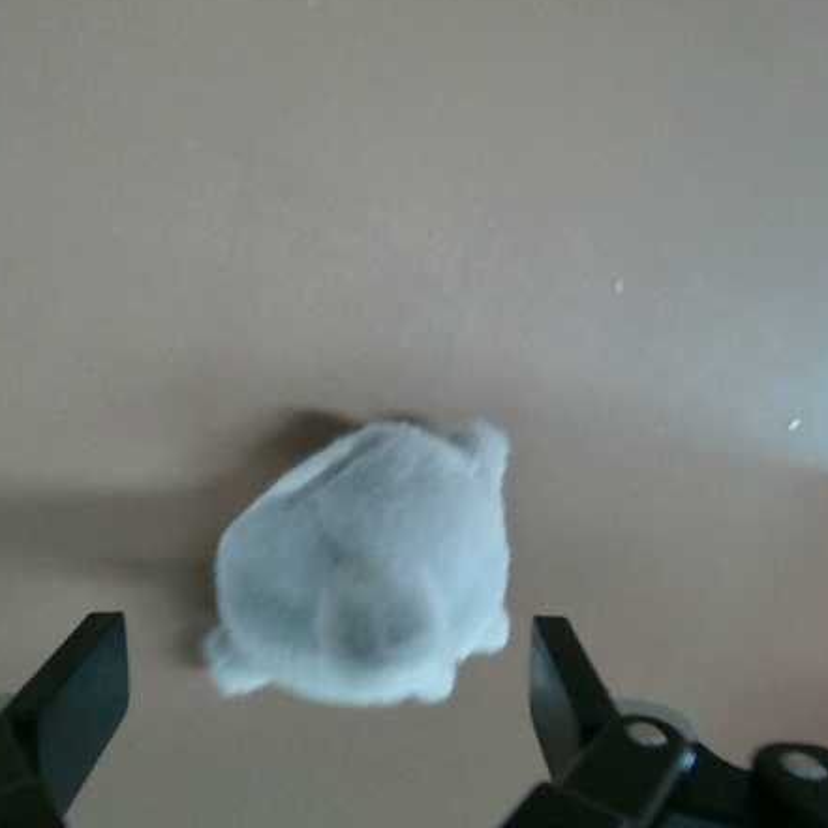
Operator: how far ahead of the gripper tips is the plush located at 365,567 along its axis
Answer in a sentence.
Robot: The approach depth from the fingertips to the plush located at 365,567 is about 29 millimeters.
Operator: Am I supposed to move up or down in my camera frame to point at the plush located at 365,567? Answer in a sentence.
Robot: From the wrist cam's viewpoint, getting the tool on the plush located at 365,567 means going up.
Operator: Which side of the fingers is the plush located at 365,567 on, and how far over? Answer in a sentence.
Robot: The off-center distance of the plush located at 365,567 from the gripper centerline is 8 millimeters right.
